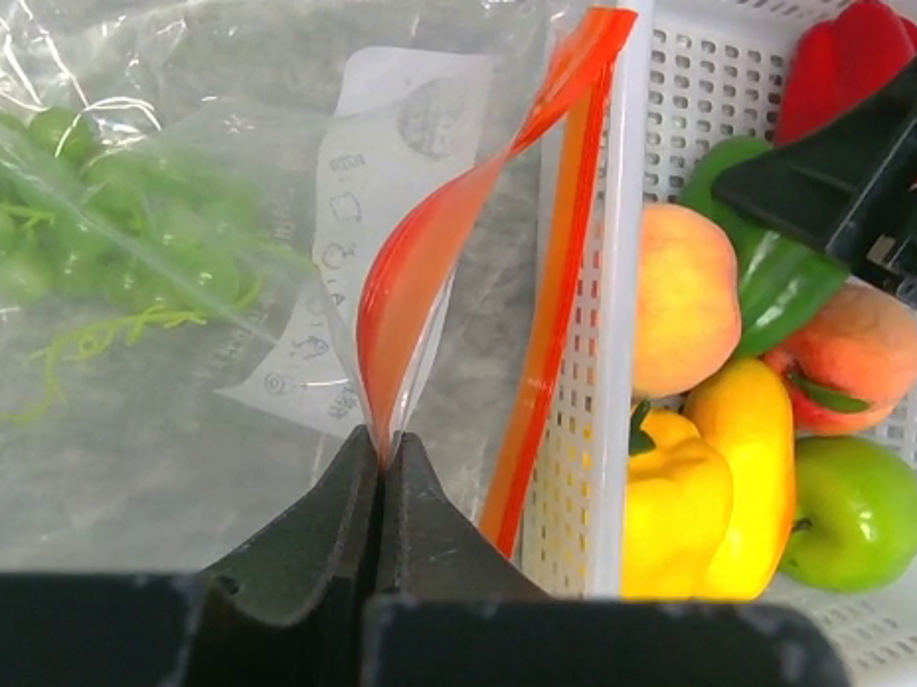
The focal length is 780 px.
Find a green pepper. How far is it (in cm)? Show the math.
Pixel: (787, 281)
Opposite edges: (698, 165), (798, 326)
Size in pixels = √((798 − 698)² + (326 − 165)²) = 190 px
Physical size ≈ 8.5 cm
Distance = focal length × physical size / size in pixels = 780 × 8.5 / 190 = 34.9 cm
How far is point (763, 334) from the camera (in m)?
0.34
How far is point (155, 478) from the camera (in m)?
0.29
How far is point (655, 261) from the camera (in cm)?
29.1
